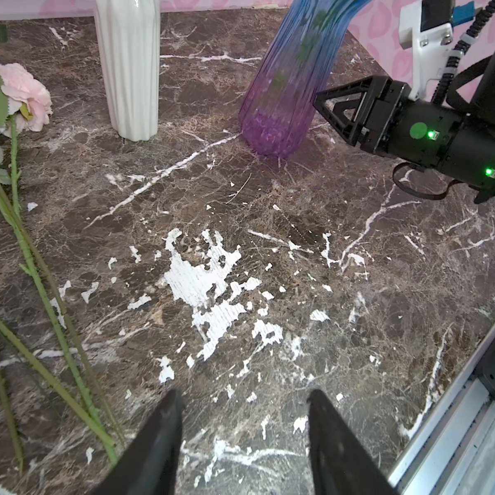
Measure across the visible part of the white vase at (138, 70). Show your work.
True size: about 5.6 cm
Opposite edges: (102, 70), (159, 70)
Size in pixels = 159 - 102 = 57 px
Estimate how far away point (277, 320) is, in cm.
32.0
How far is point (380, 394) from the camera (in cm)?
31.9
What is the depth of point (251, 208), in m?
0.375
